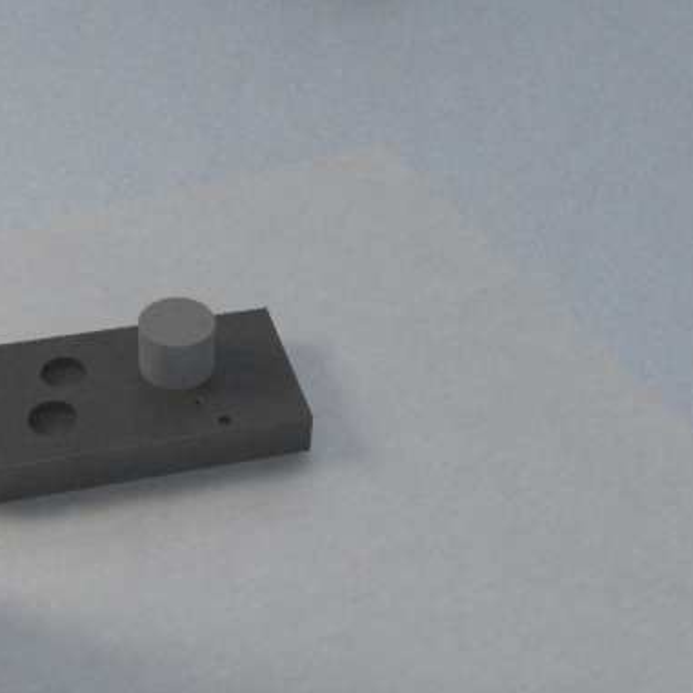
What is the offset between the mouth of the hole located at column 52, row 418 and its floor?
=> 0.9 cm
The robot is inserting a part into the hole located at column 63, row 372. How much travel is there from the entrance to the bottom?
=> 0.8 cm
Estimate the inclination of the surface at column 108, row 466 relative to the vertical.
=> 0 degrees
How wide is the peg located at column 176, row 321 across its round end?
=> 5.0 cm
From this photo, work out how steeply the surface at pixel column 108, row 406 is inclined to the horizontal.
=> 0 degrees
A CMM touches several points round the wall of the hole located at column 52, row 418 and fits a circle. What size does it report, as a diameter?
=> 3.2 cm
